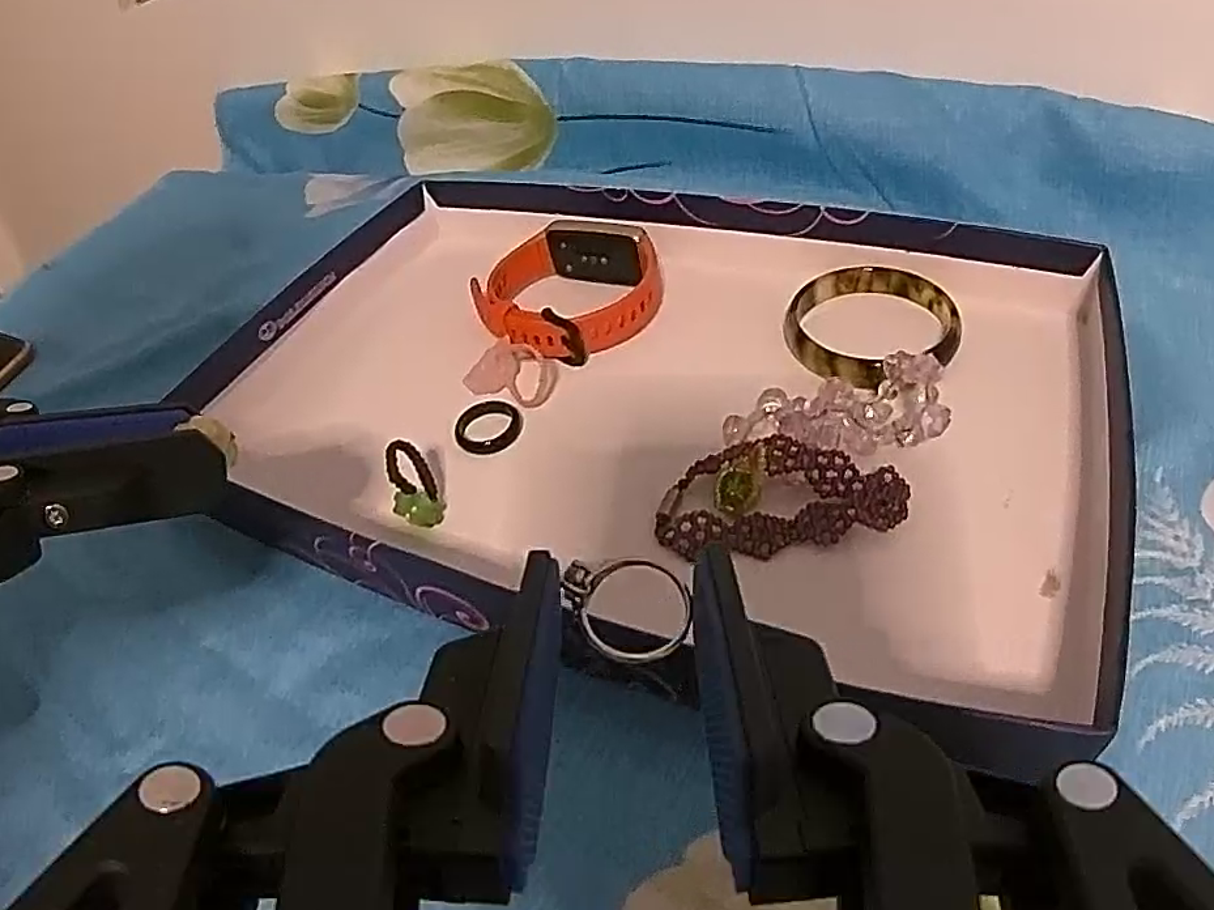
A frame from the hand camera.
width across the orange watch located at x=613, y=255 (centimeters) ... 6.6
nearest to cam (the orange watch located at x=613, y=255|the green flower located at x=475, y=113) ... orange watch
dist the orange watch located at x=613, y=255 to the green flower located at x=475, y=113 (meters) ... 0.205
